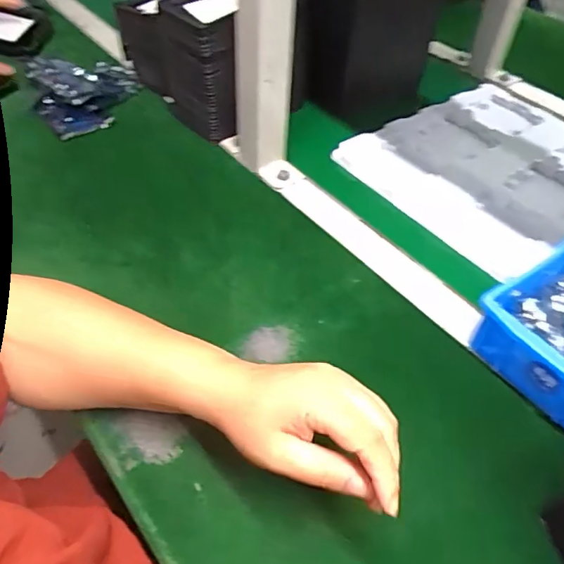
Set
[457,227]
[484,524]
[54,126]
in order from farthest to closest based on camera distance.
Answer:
[54,126], [457,227], [484,524]

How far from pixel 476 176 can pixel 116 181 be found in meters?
0.44

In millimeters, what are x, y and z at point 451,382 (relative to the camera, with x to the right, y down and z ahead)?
(144, 86, 424)

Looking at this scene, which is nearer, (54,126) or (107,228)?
(107,228)

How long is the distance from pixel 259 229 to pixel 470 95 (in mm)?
439

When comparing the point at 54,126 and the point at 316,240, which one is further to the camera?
the point at 54,126

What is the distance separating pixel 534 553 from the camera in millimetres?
336

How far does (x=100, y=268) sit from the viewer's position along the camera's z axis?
0.49m

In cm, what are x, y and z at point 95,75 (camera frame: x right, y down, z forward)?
(-26.8, -29.6, 71.6)

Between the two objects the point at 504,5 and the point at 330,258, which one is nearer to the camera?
the point at 330,258

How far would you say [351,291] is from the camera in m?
0.48

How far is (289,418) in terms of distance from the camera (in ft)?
0.88

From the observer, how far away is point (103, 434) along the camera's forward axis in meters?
0.37

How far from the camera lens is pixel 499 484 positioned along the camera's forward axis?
1.212 feet

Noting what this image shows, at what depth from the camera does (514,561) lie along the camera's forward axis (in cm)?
33.5

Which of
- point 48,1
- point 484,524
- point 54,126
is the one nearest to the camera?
point 484,524

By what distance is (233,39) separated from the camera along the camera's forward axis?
551 millimetres

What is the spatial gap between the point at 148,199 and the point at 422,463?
1.334ft

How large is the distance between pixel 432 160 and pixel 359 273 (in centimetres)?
23.4

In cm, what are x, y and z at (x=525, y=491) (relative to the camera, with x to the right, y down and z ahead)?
(17.8, 15.3, 36.5)

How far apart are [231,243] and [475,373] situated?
265 millimetres

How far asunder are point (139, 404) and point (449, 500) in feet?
0.76

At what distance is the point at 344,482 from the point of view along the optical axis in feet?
0.89
